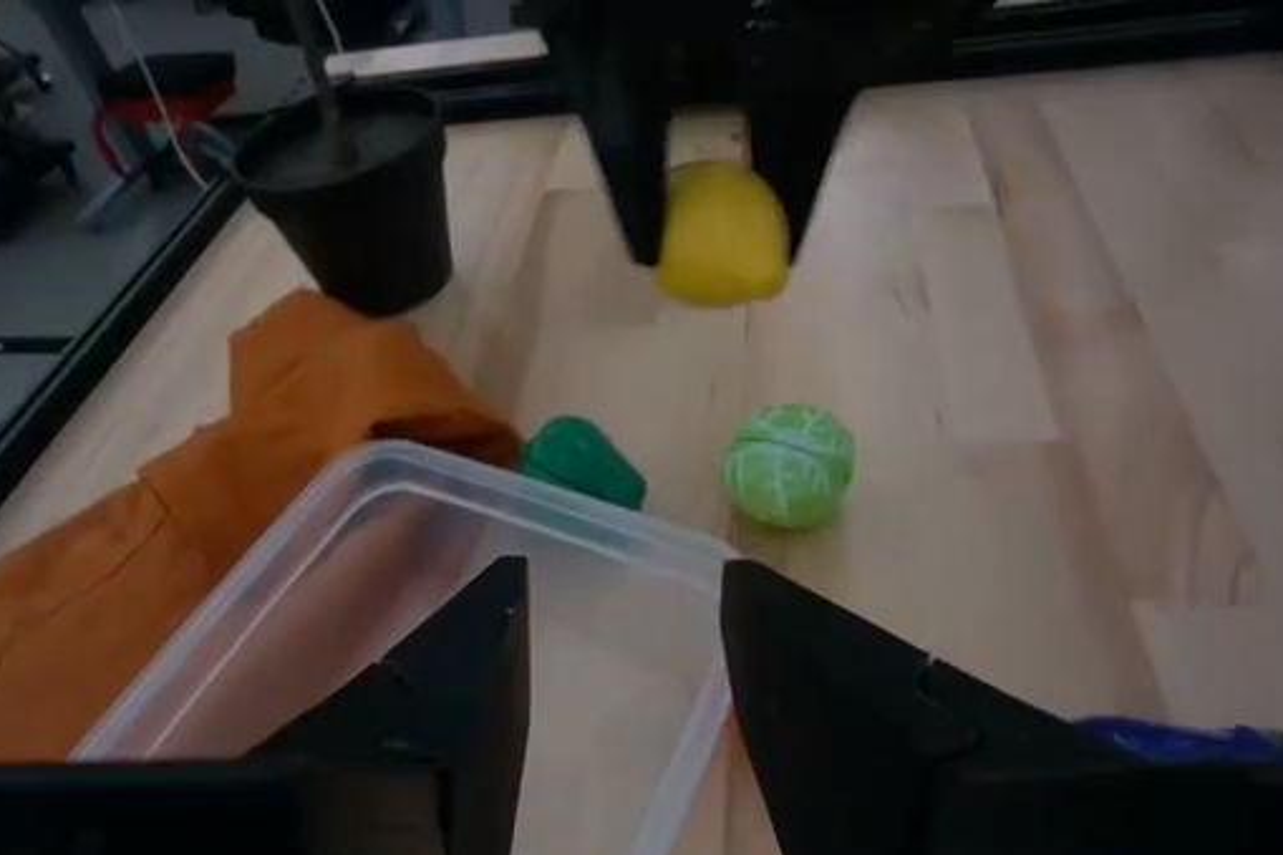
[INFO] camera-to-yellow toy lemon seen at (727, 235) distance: 227 mm
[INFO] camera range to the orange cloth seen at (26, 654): 324 mm
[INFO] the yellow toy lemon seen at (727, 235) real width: 35 mm
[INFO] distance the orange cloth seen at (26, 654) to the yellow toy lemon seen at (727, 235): 311 mm
